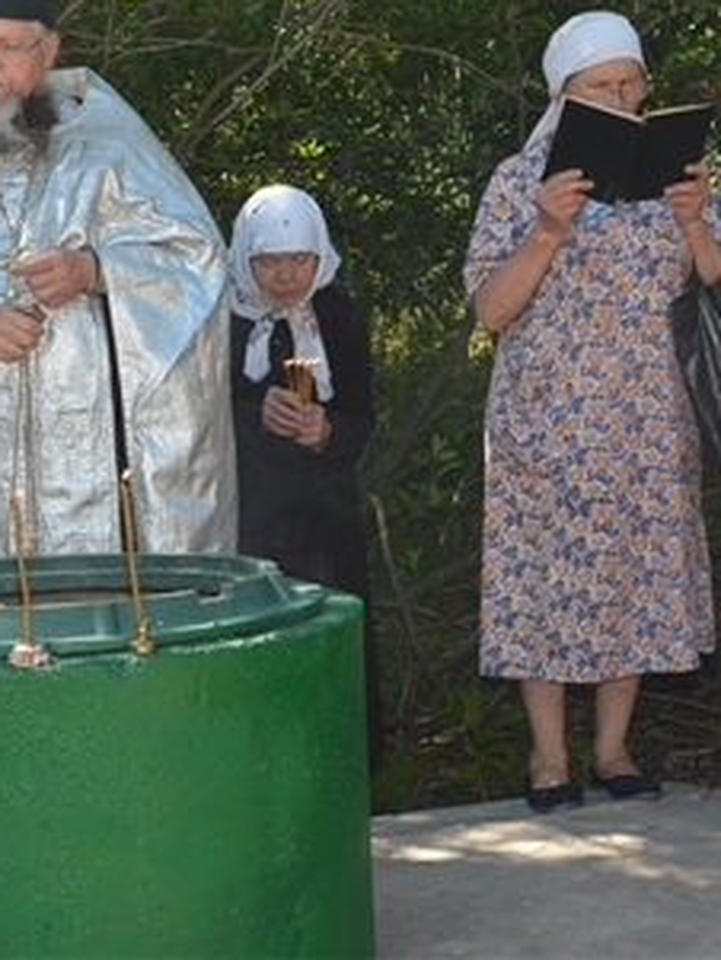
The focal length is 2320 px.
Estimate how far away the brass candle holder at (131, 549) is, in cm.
336.6
